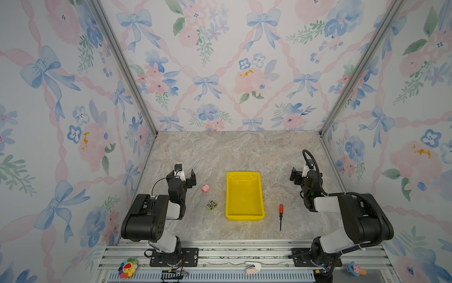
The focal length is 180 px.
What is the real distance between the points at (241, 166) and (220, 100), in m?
0.419
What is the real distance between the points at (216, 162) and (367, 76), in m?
0.904
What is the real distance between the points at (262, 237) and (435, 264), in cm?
57.6
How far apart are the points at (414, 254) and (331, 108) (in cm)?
79.4
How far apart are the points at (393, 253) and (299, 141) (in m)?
0.689
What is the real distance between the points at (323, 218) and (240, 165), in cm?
50.3
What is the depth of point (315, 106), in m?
1.101
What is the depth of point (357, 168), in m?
0.931
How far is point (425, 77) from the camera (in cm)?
60.8
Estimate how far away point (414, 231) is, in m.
0.645
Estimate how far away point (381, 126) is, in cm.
78.7
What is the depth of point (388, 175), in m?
0.757
